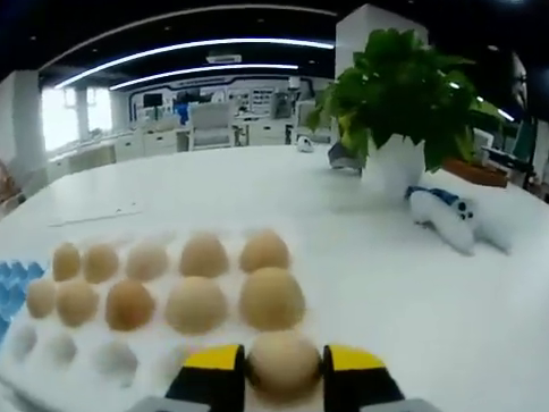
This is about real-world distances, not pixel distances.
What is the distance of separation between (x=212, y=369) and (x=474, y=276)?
298mm

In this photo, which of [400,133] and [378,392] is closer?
[378,392]

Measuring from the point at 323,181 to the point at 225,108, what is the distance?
2094 millimetres

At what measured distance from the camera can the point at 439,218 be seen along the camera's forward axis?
296mm

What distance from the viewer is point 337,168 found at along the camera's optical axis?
0.63m

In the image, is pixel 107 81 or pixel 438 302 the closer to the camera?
pixel 438 302

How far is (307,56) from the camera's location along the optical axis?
5358 millimetres

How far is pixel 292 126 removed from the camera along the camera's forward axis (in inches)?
102.59

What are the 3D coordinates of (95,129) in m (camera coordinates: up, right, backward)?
(2.014, -4.332, -4.415)

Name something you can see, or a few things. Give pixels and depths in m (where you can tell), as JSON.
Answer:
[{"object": "white tray", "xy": [43, 392]}, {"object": "blue egg tray", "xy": [0, 287]}, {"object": "potted green plant", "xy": [400, 91], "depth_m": 0.305}, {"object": "tan egg", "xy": [284, 361], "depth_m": 0.093}]

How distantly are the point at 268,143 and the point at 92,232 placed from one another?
7.633 feet

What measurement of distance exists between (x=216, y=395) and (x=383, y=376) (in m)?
0.06

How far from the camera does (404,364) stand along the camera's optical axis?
0.12 meters

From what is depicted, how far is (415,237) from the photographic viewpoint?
289 mm

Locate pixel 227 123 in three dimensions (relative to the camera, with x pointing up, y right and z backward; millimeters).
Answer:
(868, -488, -2348)

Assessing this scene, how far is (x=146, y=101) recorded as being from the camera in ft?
14.93

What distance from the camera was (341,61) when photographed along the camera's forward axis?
3013 mm

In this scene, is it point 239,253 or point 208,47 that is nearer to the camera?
point 239,253
